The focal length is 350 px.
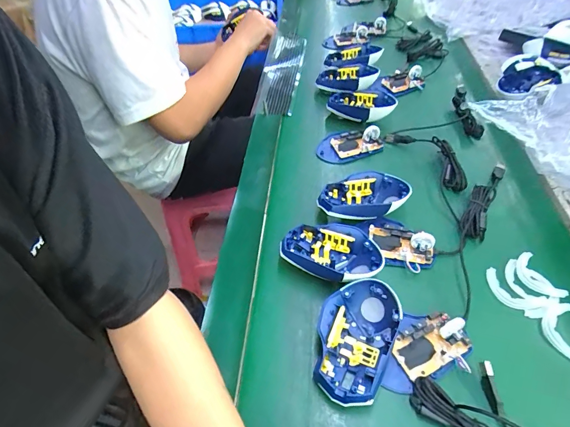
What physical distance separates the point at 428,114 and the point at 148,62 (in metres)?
0.49

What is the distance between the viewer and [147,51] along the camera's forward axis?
0.57 m

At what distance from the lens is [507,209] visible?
0.49m

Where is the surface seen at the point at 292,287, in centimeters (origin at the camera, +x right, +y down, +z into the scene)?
(0.9, 9.0, 42.3)

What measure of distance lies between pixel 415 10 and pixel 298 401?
97.7 centimetres

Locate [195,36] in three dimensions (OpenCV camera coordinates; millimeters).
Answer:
(-272, -535, 1054)

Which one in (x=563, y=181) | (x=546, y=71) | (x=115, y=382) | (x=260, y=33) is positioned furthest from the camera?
(x=260, y=33)

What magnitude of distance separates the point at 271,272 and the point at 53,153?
27.8cm

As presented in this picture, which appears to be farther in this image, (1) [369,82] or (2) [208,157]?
(2) [208,157]

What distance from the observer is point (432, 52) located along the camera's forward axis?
74.0 cm

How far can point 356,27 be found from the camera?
83.1 centimetres

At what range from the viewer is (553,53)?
2.174ft

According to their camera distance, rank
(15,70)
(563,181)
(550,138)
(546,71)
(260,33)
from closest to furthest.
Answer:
(15,70) < (563,181) < (550,138) < (546,71) < (260,33)

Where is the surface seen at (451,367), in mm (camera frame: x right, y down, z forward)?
(166, 154, 348)

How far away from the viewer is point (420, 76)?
680 mm

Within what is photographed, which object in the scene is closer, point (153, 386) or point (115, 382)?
point (153, 386)

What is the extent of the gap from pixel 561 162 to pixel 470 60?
386mm

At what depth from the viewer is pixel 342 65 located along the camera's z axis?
696 mm

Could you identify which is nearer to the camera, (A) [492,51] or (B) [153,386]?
(B) [153,386]

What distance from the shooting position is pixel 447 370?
34.9cm

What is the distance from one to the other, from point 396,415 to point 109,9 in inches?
26.02

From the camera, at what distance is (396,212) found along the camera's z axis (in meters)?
0.47

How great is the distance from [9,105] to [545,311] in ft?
1.64
